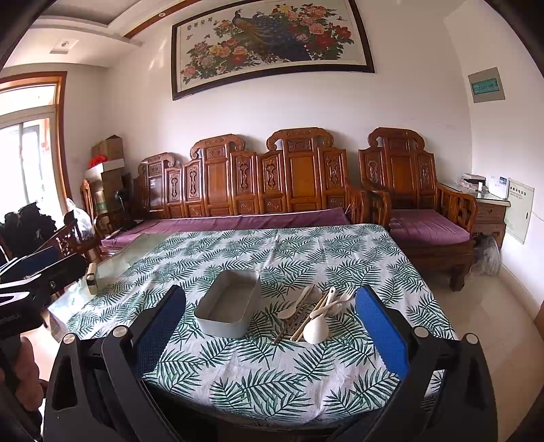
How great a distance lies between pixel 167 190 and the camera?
5.987 feet

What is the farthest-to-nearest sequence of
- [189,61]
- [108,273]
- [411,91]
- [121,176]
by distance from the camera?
[121,176] → [189,61] → [411,91] → [108,273]

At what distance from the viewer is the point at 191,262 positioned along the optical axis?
77.1cm

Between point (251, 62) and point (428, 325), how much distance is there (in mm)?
1986

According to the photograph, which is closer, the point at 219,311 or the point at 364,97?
the point at 219,311

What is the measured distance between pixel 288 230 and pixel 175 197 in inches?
52.02

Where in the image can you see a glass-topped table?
[136,251]

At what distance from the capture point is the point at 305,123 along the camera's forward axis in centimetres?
149.5

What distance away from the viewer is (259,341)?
40.6 cm

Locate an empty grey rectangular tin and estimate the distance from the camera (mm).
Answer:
(227, 307), 516 mm

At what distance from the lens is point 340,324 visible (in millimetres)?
424

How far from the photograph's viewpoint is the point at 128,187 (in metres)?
1.93

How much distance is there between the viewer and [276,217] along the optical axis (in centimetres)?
150.6

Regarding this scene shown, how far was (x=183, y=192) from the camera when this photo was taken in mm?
1788

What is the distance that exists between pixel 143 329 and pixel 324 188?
5.172 ft

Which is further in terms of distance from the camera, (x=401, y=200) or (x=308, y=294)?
(x=401, y=200)

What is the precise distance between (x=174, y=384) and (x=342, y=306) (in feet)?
1.40

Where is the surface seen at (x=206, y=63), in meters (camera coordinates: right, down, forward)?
(-0.584, -1.504, 1.391)

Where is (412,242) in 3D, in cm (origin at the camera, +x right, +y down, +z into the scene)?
(76.4, 7.0, 94.1)
